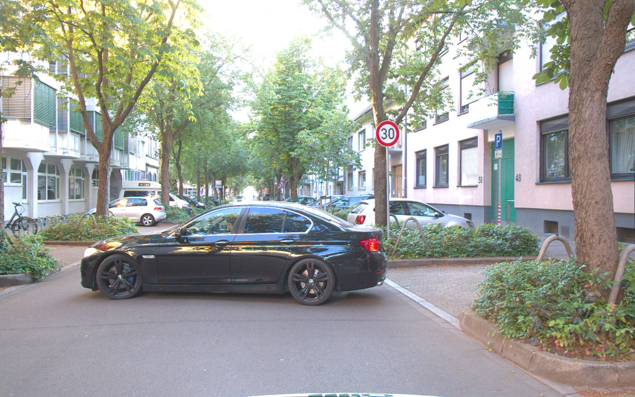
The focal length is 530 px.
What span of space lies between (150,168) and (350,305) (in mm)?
53375

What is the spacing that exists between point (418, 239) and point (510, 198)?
8.26 meters

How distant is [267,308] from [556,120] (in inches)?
488

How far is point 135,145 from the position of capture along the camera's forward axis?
1747 inches

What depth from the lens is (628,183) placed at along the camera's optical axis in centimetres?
1308

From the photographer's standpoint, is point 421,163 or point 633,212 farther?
point 421,163

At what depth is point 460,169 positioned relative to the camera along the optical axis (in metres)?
23.8

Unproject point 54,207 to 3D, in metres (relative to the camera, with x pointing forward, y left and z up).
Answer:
(29.79, 14.98, -0.64)

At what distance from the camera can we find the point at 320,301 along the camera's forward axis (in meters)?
7.61

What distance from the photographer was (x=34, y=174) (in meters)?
26.6

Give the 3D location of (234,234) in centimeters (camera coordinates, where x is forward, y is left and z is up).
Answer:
(952, 157, -67)

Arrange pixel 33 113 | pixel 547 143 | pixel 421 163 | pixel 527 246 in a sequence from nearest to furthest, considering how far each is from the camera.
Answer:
pixel 527 246
pixel 547 143
pixel 33 113
pixel 421 163

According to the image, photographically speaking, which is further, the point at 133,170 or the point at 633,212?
the point at 133,170

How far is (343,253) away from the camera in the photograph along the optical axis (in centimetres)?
759

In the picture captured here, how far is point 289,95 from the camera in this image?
3567cm

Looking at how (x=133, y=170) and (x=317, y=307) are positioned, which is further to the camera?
(x=133, y=170)

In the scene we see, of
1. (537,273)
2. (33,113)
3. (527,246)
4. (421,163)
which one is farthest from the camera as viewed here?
(421,163)

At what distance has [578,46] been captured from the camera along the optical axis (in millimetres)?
5317

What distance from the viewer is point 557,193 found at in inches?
634

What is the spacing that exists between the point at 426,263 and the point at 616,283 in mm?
6672

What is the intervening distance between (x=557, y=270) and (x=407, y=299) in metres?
3.05

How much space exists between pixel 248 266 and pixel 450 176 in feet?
60.5

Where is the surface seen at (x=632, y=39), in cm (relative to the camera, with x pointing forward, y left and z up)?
(483, -280, 134)
